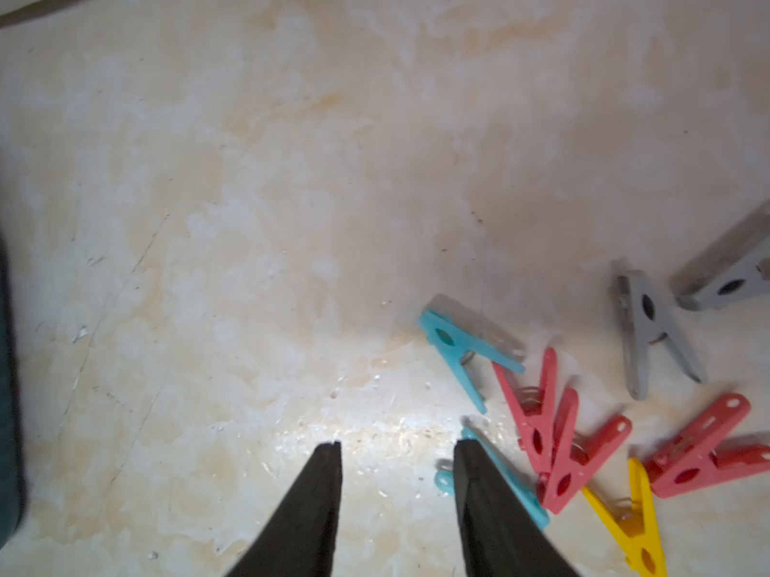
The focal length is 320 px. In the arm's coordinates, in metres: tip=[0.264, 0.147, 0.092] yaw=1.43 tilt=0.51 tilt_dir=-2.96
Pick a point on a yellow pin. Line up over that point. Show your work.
Yellow pin: pixel (634, 520)
Spot straight below the gripper: (428, 387)
Gap right in the picture ≈ 0.101 m
Gap up in the picture ≈ -0.054 m
Picture right, in the arm's axes = (cos(yaw), sin(yaw)) = (cos(1.43), sin(1.43)) = (0.140, 0.990)
Picture up, in the arm's axes = (-sin(yaw), cos(yaw)) = (-0.990, 0.140)
Move = gap right × picture right + gap up × picture up = 0.101 × (0.140, 0.990) + (-0.054) × (-0.990, 0.140) = (0.068, 0.092) m
New position = tip + move = (0.264, 0.147) + (0.068, 0.092) = (0.332, 0.239) m
Length of the move = √(0.068² + 0.092²) = 0.114 m
Lined up to begin with (within 0.02 m)? 0.114 ≥ 0.02, so no
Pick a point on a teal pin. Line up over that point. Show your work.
Teal pin: pixel (462, 349)
Spot straight below the gripper: (428, 387)
Gap right in the picture ≈ 0.018 m
Gap up in the picture ≈ 0.022 m
Picture right, in the arm's axes = (cos(yaw), sin(yaw)) = (cos(1.43), sin(1.43)) = (0.140, 0.990)
Picture up, in the arm's axes = (-sin(yaw), cos(yaw)) = (-0.990, 0.140)
Move = gap right × picture right + gap up × picture up = 0.018 × (0.140, 0.990) + 0.022 × (-0.990, 0.140) = (-0.019, 0.021) m
New position = tip + move = (0.264, 0.147) + (-0.019, 0.021) = (0.245, 0.168) m
Length of the move = √((-0.019)² + 0.021²) = 0.028 m
Lined up to begin with (within 0.02 m)? 0.028 ≥ 0.02, so no
